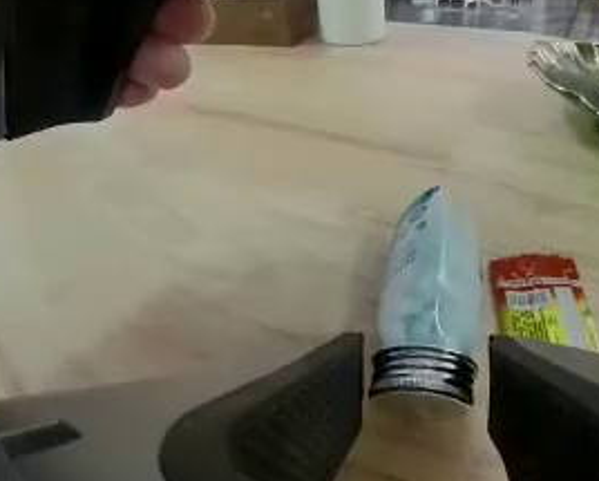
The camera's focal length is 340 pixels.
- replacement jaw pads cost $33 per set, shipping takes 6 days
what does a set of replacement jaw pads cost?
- A set of replacement jaw pads costs $33.
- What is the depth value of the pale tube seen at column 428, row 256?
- Depth: 11.0 centimeters.
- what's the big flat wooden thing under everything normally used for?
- It's a table, used for putting things on.
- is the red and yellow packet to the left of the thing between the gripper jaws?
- no, it's to the right
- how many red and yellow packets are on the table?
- one
